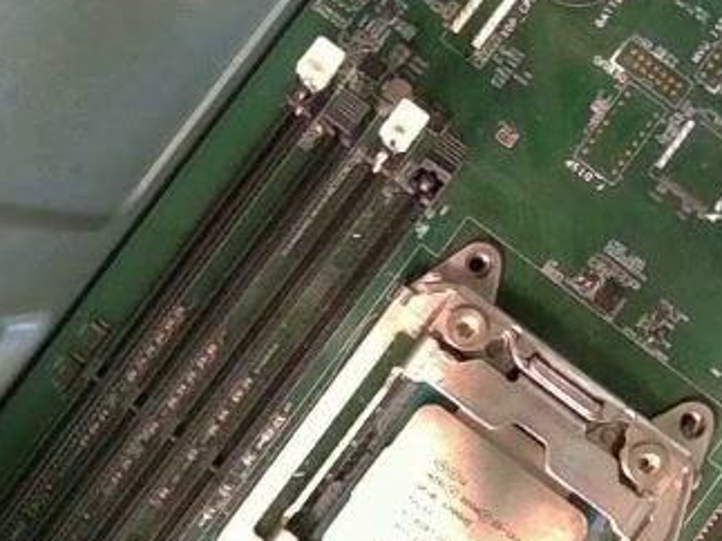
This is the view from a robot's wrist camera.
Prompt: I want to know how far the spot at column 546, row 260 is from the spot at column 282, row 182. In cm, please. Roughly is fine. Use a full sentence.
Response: The Euclidean distance from the spot at column 546, row 260 to the spot at column 282, row 182 measures 6 cm.

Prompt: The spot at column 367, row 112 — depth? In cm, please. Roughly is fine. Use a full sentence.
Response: The picture puts the spot at column 367, row 112 at a depth of 18 cm.

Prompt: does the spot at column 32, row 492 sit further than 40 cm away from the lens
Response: No

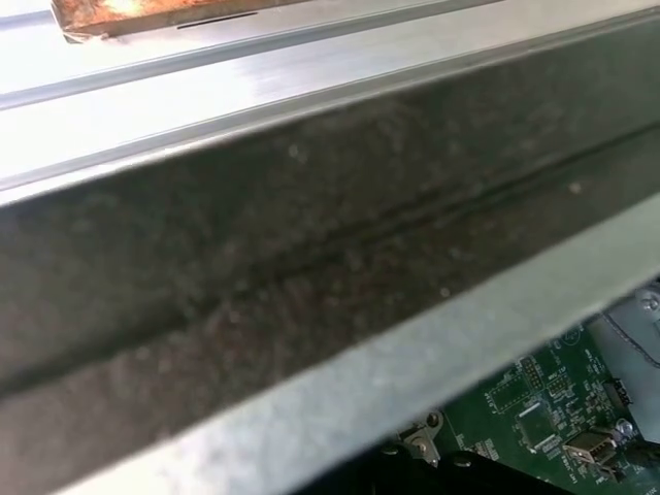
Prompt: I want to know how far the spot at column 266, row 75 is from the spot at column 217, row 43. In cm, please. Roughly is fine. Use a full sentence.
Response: The Euclidean distance from the spot at column 266, row 75 to the spot at column 217, row 43 measures 3 cm.

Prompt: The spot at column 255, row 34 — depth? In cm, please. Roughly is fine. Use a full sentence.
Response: The picture puts the spot at column 255, row 34 at a depth of 22 cm.

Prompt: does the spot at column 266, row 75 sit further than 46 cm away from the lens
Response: No

